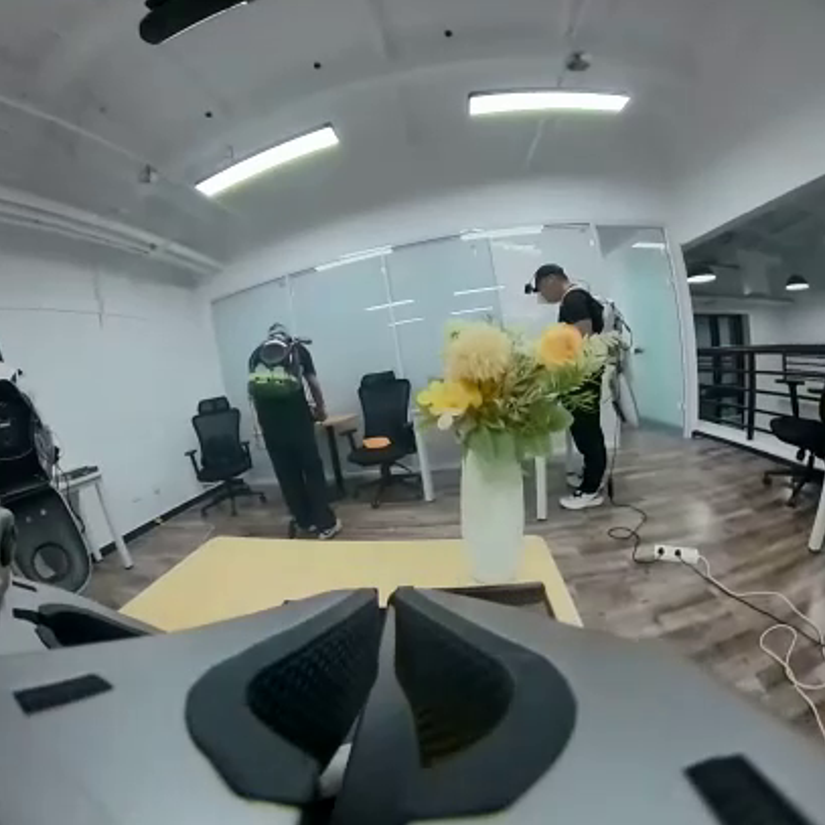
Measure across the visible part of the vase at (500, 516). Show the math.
Actual size ≈ 6.1 cm
Endpoints: (463, 516), (523, 516)
Apparent size = 523 − 463 = 60 px
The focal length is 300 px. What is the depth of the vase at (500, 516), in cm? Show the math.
Distance from the camera = focal length × actual size / apparent size = 300 × 6.1 / 60 = 30.5 cm
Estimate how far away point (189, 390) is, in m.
3.052
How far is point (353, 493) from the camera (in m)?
2.801
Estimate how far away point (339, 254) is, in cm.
287.7
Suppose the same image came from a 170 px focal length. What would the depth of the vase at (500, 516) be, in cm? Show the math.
Distance from the camera = focal length × actual size / apparent size = 170 × 6.1 / 60 = 17.3 cm
